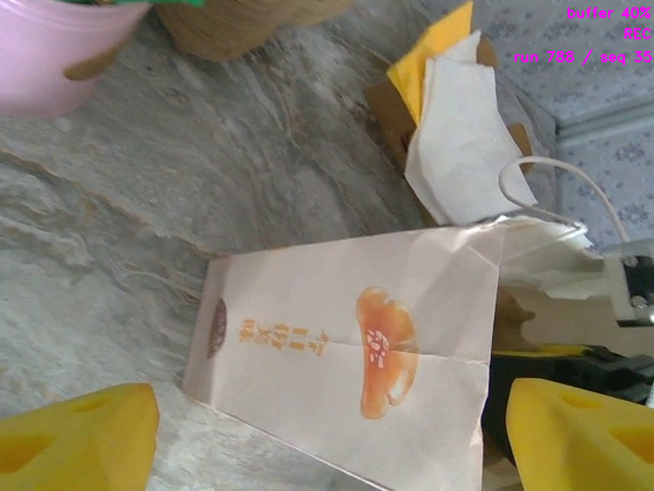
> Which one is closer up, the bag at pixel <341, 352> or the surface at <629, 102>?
The bag at pixel <341, 352>.
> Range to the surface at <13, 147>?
Approx. 0.303 m.
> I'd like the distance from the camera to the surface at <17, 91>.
Approx. 0.269 m.
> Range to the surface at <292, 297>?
Approx. 0.266 m.
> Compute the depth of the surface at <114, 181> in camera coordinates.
Approx. 0.343 m.
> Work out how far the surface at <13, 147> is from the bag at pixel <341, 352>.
Approx. 0.266 m.
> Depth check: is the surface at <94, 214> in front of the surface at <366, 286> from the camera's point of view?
Nope.
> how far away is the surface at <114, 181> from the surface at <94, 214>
Approx. 0.030 m.
